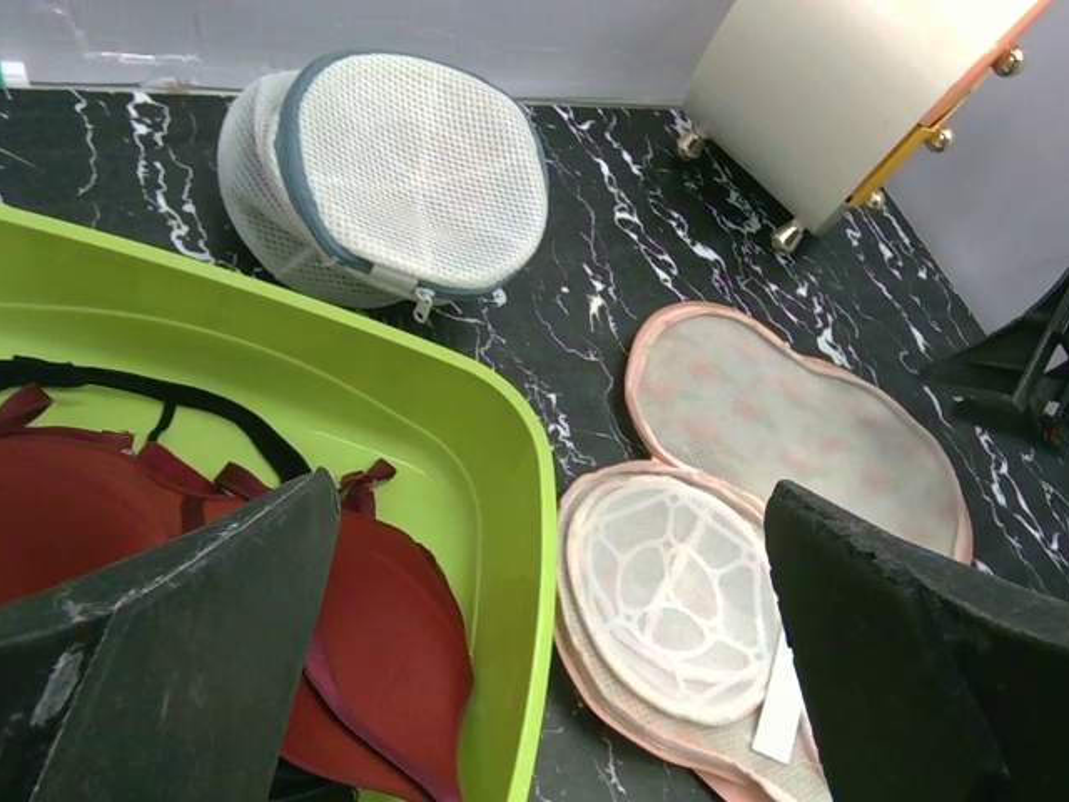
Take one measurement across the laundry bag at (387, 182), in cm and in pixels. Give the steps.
Real size: about 19.3 cm
Opposite edges: (219, 150), (547, 214)
Size in pixels = sqrt((547 - 219)^2 + (214 - 150)^2) = 334 px
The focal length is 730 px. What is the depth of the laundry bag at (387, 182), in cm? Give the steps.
Depth = focal length * real size / size in pixels = 730 * 19.3 / 334 = 42.2 cm
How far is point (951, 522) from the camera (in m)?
0.572
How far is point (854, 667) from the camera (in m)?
0.103
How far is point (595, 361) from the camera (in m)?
0.516
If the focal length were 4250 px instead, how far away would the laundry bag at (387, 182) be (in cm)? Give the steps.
Depth = focal length * real size / size in pixels = 4250 * 19.3 / 334 = 245.6 cm
